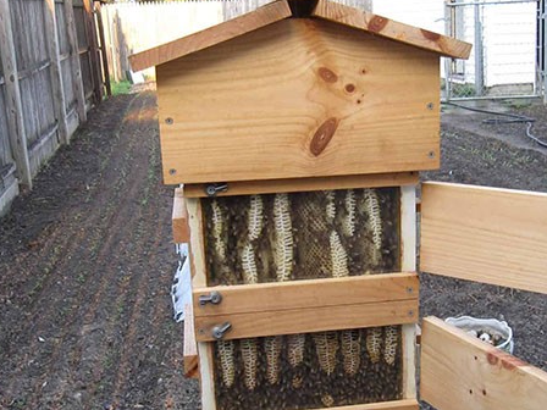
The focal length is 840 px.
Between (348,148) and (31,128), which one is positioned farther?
(31,128)

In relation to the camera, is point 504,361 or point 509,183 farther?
point 509,183

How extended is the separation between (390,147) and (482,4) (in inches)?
503

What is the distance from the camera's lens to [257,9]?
1.80m

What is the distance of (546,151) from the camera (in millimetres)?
9734

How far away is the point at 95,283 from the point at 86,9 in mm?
12789

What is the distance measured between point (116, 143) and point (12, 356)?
8.14m

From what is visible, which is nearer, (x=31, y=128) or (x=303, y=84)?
(x=303, y=84)

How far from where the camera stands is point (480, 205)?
1.86 m

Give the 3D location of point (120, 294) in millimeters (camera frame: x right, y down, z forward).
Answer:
(-1032, 609, 5764)

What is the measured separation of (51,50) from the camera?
12.2 meters

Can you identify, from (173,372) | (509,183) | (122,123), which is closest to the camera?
(173,372)

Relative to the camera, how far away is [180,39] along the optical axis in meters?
1.80

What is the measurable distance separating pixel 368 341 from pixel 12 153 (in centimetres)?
756

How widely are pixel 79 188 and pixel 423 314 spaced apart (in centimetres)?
540

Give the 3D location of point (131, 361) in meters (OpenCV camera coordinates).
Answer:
(-0.77, 0.85, 4.61)

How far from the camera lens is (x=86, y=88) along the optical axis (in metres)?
16.9

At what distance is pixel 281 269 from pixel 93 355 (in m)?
2.98

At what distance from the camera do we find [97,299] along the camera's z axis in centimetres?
569

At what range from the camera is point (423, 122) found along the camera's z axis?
1938 mm

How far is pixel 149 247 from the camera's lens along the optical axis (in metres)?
6.91

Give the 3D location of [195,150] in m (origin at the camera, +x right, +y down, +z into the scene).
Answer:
(-0.17, -0.12, 1.89)

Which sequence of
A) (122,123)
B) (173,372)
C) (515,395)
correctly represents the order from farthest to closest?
(122,123), (173,372), (515,395)
